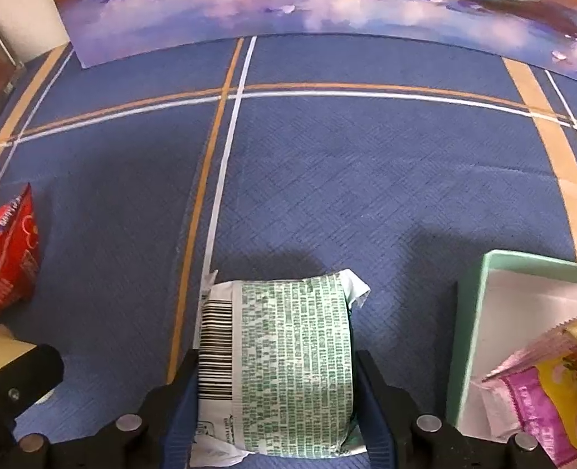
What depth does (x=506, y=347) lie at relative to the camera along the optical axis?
4.66 inches

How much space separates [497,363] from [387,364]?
4.9cm

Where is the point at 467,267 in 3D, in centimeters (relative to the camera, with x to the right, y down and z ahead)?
(8.1, 1.4, 13.9)

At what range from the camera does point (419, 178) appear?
16.0 cm

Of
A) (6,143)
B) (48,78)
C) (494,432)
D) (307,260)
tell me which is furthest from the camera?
(48,78)

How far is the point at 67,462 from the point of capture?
0.181ft

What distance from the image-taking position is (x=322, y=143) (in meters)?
0.17

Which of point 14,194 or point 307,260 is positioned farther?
point 14,194

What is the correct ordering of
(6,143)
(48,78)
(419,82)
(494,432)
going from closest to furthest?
(494,432) < (419,82) < (6,143) < (48,78)

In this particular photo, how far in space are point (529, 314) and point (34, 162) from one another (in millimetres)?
320

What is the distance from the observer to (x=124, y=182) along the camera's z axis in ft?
0.58

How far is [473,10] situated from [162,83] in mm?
229

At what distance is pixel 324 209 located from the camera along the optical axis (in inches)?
6.19

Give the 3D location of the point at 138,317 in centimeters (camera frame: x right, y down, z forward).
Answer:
(-6.8, 3.7, 14.3)

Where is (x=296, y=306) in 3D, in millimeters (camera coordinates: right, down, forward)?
(3, 23, 107)

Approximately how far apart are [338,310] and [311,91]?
140 mm

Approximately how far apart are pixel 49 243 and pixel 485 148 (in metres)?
0.26

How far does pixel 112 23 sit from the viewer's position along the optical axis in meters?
0.21

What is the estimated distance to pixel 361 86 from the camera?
19.2cm

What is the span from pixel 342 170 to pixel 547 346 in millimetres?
121

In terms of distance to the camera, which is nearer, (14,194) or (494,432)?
(494,432)

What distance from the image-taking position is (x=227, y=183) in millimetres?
168

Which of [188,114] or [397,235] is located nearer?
[397,235]
